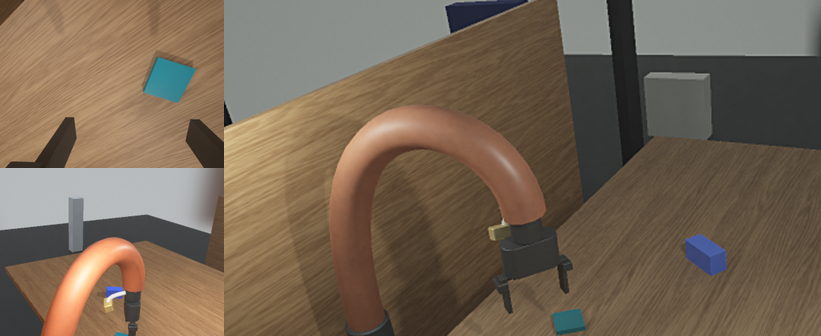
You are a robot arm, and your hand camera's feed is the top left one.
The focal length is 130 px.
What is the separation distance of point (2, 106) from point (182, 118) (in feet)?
1.065

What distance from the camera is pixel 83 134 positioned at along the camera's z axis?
240 millimetres

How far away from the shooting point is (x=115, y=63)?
0.191m

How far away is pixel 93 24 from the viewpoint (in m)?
0.175

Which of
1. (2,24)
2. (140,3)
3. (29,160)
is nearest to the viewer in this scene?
(140,3)

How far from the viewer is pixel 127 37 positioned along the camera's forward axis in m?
0.178

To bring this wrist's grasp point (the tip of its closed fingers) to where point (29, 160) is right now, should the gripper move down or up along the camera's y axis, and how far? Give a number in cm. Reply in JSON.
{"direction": "down", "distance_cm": 12.7}

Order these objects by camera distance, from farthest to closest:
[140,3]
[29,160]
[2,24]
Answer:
[29,160] > [2,24] > [140,3]

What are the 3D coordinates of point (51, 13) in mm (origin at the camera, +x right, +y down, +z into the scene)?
(-84, -99, 174)

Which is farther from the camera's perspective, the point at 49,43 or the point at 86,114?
the point at 86,114

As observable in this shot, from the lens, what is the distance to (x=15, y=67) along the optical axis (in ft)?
0.671

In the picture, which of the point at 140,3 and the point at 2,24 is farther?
the point at 2,24

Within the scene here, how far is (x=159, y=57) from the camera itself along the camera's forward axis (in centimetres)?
18.3

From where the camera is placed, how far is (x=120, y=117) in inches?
8.71

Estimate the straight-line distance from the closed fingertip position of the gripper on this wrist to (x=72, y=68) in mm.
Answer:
132

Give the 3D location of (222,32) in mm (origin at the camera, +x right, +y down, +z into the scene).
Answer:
(148, -68, 167)

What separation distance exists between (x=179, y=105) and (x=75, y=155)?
0.225 metres

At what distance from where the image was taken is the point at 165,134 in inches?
8.92

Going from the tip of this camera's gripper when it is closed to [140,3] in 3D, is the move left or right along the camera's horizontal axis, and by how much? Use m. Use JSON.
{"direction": "right", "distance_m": 0.020}

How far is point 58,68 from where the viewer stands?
7.88 inches

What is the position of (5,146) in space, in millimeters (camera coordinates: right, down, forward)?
(-227, 132, 265)

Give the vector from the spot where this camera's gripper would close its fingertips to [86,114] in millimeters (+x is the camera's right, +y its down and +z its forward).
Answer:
(-63, 14, 109)

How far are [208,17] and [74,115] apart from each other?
0.250 m

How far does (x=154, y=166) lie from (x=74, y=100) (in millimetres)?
210

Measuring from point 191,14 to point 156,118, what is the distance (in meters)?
0.163

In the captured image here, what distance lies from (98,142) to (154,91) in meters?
0.147
